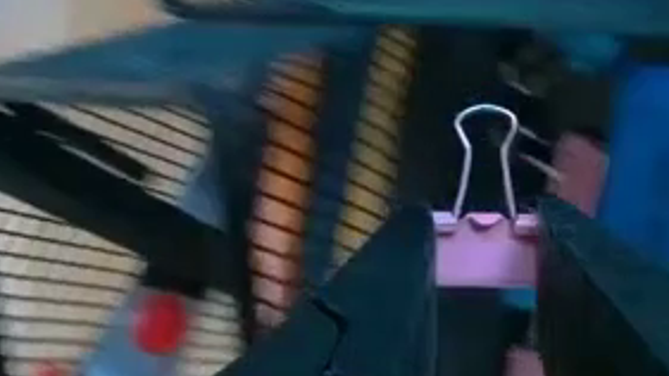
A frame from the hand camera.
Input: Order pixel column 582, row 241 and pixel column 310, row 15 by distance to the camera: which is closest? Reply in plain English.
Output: The nearer one is pixel column 582, row 241.
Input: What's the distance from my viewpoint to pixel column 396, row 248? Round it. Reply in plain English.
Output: It's roughly 9 centimeters from the lens.
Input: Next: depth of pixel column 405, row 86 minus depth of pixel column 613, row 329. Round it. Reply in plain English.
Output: About 7 centimeters further away.
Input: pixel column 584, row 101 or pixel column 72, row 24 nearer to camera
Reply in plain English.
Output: Pixel column 584, row 101 is closer to the camera.
